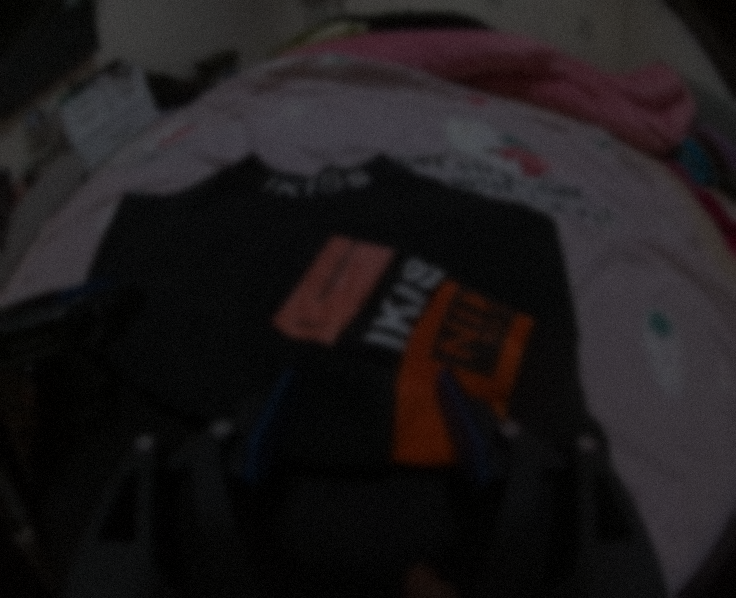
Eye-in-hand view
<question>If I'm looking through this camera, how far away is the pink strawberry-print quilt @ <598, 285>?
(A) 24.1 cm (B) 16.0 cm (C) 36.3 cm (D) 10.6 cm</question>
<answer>(B)</answer>
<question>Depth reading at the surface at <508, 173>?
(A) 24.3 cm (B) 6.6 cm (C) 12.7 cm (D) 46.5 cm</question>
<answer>(A)</answer>
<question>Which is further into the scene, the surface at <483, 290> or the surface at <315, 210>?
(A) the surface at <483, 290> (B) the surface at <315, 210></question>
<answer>(B)</answer>
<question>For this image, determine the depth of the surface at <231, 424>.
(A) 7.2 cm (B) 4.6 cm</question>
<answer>(A)</answer>
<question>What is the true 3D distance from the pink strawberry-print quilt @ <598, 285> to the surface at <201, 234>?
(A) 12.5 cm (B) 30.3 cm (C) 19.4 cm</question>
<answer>(B)</answer>
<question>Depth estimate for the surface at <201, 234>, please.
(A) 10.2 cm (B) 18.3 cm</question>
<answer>(B)</answer>
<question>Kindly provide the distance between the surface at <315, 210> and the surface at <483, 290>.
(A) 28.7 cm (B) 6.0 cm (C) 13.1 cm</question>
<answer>(C)</answer>
